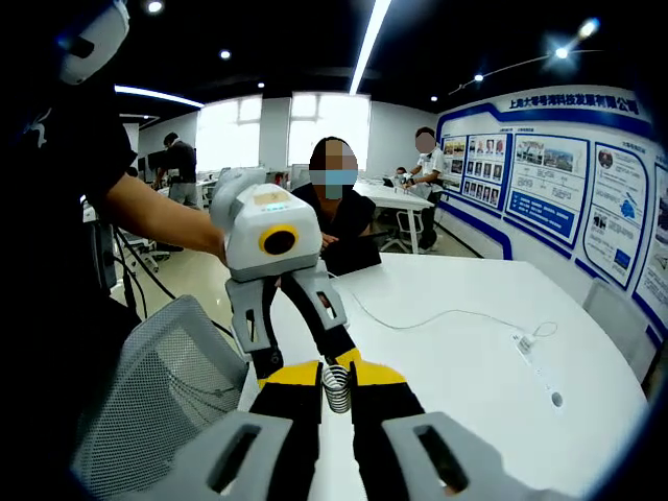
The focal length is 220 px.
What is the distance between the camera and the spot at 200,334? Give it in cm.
26.8cm
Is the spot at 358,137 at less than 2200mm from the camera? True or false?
false
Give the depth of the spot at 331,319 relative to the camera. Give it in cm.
17.3cm
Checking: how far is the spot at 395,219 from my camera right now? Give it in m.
2.548m
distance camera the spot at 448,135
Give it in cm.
342.6cm
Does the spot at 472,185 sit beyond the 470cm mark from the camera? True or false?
false
